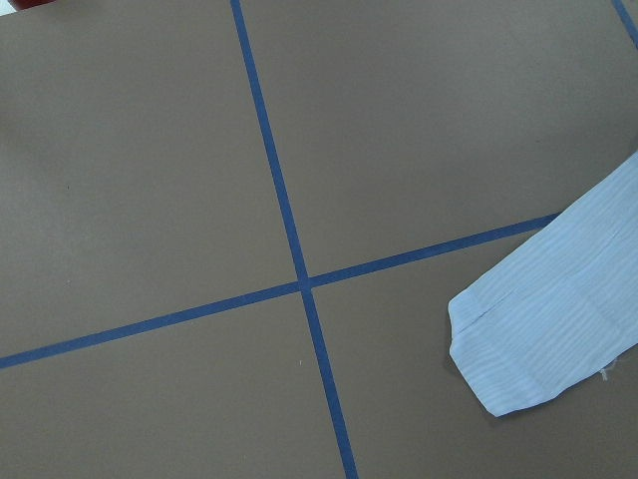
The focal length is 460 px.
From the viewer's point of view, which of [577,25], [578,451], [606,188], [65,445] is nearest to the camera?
[578,451]

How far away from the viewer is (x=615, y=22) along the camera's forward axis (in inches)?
19.28

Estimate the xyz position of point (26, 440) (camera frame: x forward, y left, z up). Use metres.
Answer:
(0.410, 0.261, -0.177)

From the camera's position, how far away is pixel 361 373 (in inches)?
16.12

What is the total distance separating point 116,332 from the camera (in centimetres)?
43.1

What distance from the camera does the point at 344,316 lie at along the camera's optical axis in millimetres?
424

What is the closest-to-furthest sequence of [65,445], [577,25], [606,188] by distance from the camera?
[65,445] → [606,188] → [577,25]

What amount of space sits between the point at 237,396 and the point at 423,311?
18.2cm

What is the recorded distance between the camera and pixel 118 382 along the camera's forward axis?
0.419m

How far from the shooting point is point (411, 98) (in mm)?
479

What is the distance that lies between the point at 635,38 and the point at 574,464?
428 millimetres

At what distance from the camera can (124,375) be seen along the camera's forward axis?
421 mm

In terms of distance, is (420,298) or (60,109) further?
(60,109)

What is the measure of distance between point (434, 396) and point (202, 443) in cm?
20.4

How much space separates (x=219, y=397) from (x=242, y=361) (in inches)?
1.43

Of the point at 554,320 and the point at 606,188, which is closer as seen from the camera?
the point at 554,320

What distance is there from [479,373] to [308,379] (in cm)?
14.9

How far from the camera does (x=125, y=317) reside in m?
0.435

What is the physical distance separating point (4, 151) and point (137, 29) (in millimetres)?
195

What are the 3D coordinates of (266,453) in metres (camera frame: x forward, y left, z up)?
(0.396, 0.045, -0.181)

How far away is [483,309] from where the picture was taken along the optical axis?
41.4cm

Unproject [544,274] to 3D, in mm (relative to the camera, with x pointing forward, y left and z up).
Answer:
(420, -204, -30)

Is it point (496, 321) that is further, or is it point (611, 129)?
point (611, 129)
